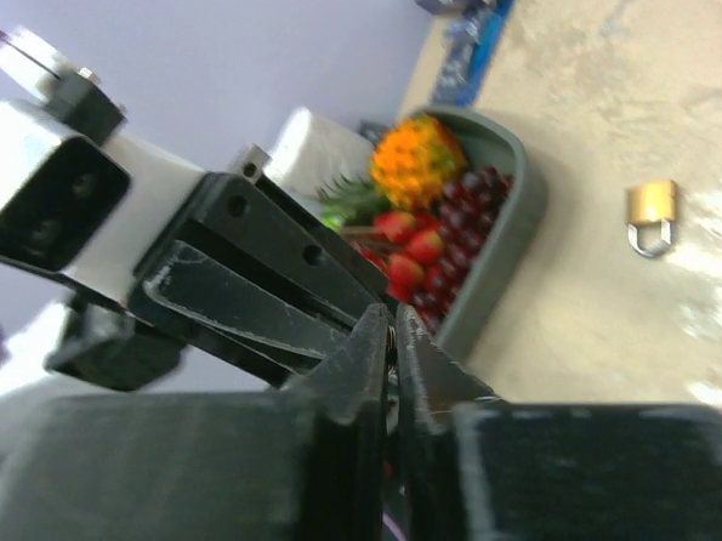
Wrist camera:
Prompt: Pretend the robot grabs the brass padlock and brings it to the fruit tray at (467, 325). Does the gripper carry it left or right in the frame?
Response: Left

Prompt: From what you can see on screen, is the brass padlock up or down from the fruit tray at (467, 325)?
Response: Up

